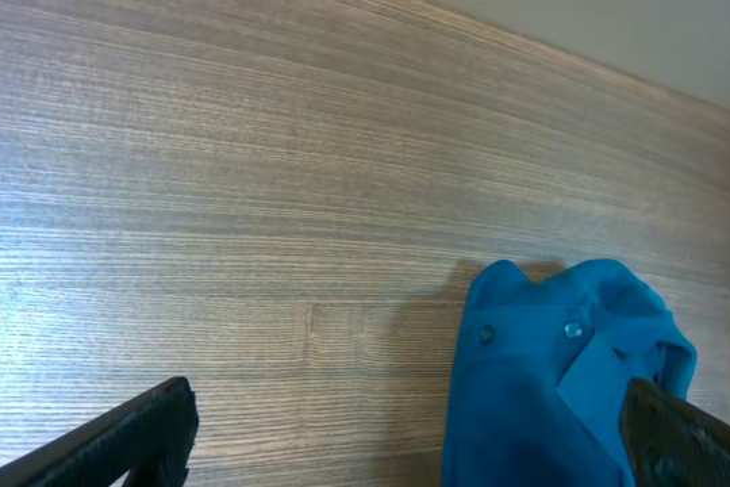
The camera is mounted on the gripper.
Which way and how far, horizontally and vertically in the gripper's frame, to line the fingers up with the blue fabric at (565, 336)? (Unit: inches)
You'd move 4.4in to the right and 5.0in down.
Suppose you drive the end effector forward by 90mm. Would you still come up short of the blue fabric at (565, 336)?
Yes
